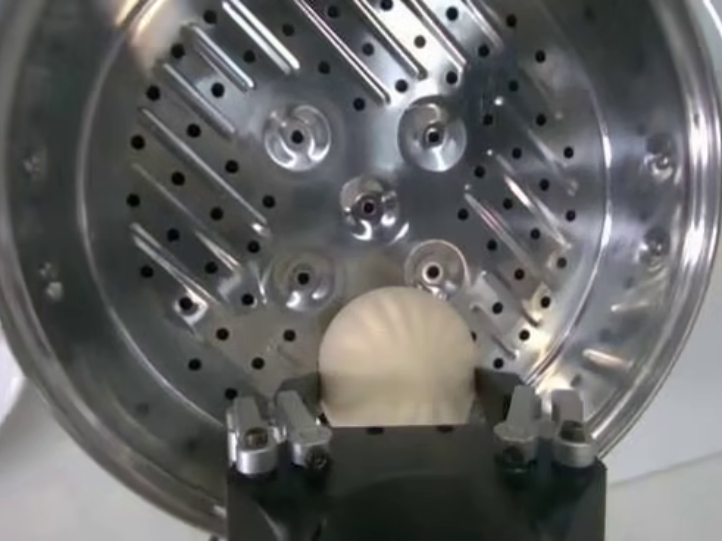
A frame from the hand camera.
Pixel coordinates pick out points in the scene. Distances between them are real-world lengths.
**How much is the distance from the point at [646, 181] to the point at [50, 162]?**
11.1 inches

**Where along the depth axis is the point at [50, 162], counting from the camera?**
8.5 inches

**Depth estimate for the point at [630, 187], please.**
10.1 inches

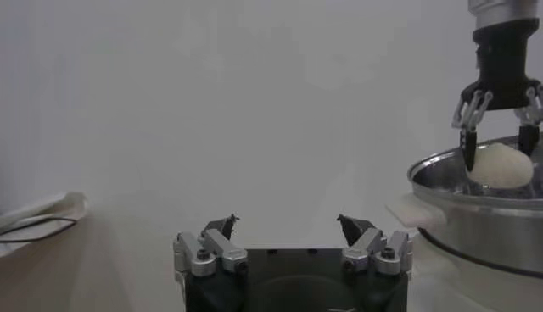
**How much is the distance from the point at [426, 72] to the point at [53, 172]?**
34.3 inches

**Where along the depth axis is the point at [426, 72], counting from the camera?**
24.1 inches

**Depth estimate for the point at [7, 102], please.**
23.9 inches

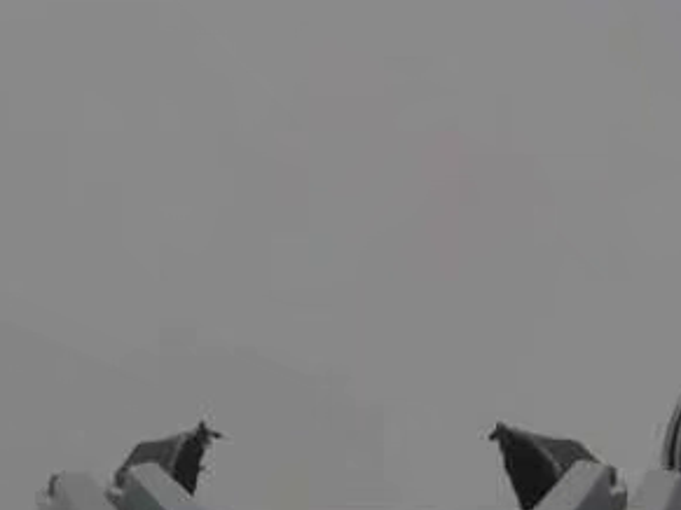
**How much is the distance from the point at [139, 8] to the point at [626, 448]?**
20.2 inches

**Where along the depth axis is the point at [626, 448], counting from the camera?**
24.6 inches

**Depth estimate for the point at [600, 141], please.**
23.7 inches

